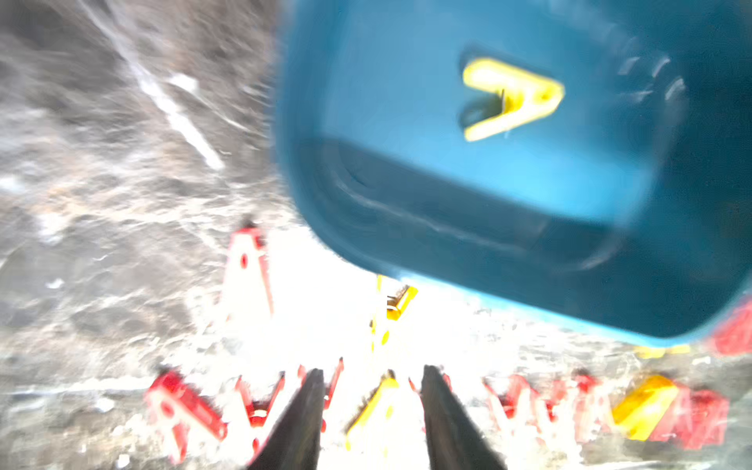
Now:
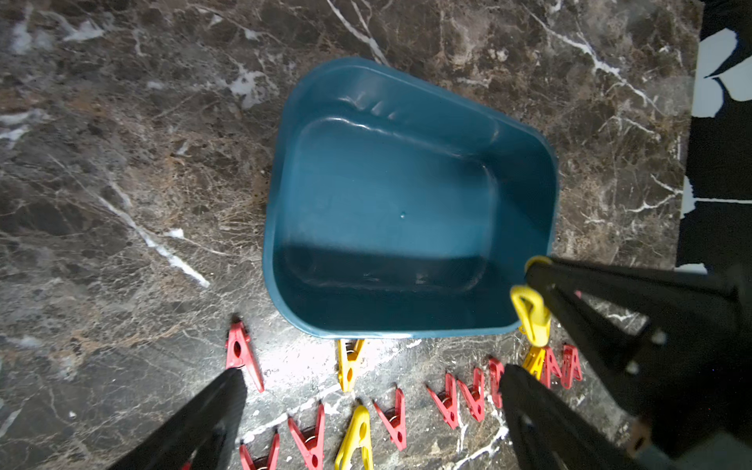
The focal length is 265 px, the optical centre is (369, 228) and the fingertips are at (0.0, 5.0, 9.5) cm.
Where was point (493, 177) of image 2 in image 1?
[674, 107]
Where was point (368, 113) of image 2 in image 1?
out of view
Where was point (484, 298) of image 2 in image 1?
[604, 287]
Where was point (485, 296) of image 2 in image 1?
[606, 284]
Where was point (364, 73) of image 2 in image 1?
out of view
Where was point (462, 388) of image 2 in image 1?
[534, 401]
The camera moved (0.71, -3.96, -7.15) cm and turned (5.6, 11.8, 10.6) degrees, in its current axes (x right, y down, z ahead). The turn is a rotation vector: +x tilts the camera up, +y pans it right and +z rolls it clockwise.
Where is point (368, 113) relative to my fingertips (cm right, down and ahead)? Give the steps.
Match in image 1: out of view, so can't triangulate
Estimated depth ≈ 21.9 cm
Right of the camera ≈ -0.1 cm
Down from the camera ≈ -8.9 cm
From the fingertips = (right, down, depth) - fingertips = (-0.1, -8.9, 21.9) - (0.0, 5.0, 9.5) = (-0.1, -13.9, 12.4) cm
If I closed now, would that point be between the fingertips? no
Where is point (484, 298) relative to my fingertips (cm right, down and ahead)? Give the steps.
Match in image 1: (604, 287)
Lens distortion: small
Corrected for the turn = (604, 287) rotated by (-5.6, -11.8, -10.6) degrees = (531, 270)
Parallax in x = 531 - 484 = 47 px
Pixels from centre = 531 - 369 = 162 px
Depth = (focal length · move right - pixels from centre · move ahead) / parallax = (265 · 0.71 - 162 · (-7.15)) / 47 = (188.15 - (-1158.3)) / 47 = 1346.45 / 47 = 28.6 cm
Right of the camera ≈ 12.5 cm
Down from the camera ≈ 7.2 cm
From the fingertips = (right, down, depth) - fingertips = (12.5, 7.2, 28.6) - (0.0, 5.0, 9.5) = (12.5, 2.2, 19.1) cm
If I closed now, would that point be between the fingertips? no
